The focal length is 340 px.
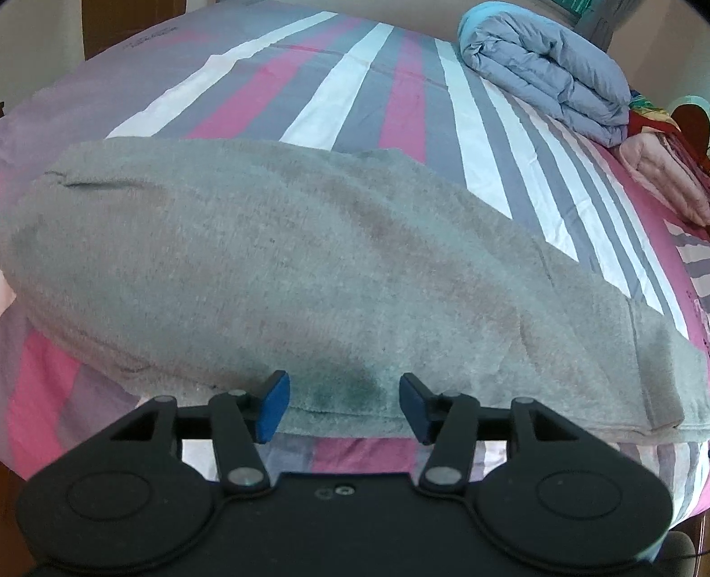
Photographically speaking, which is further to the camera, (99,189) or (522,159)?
(522,159)

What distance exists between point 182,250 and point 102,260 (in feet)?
0.190

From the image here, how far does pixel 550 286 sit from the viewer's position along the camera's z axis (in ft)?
0.920

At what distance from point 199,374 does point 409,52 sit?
0.846m

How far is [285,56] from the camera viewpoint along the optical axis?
0.480m

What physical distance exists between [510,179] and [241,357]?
0.389 metres

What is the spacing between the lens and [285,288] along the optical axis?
0.665ft

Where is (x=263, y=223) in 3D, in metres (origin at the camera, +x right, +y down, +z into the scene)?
(-0.062, -0.045, 0.220)

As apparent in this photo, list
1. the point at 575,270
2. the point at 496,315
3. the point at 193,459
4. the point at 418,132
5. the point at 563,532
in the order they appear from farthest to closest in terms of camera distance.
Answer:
the point at 418,132 > the point at 575,270 > the point at 496,315 > the point at 193,459 > the point at 563,532

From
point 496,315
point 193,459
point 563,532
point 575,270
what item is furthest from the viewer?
point 575,270

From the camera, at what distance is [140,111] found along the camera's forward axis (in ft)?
1.023

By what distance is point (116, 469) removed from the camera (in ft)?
0.162

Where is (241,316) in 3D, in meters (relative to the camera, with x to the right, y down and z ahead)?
(-0.066, 0.016, 0.184)

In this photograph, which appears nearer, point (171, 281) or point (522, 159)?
point (171, 281)

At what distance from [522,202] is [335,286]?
0.940ft

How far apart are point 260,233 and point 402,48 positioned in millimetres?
761

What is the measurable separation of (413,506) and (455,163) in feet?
1.263

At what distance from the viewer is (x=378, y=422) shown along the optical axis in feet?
0.560

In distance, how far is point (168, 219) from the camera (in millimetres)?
199

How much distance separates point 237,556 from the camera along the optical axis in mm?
37

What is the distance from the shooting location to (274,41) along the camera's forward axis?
53.3 centimetres

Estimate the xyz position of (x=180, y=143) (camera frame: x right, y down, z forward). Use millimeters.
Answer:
(-156, -133, 251)

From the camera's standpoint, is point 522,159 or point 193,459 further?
point 522,159
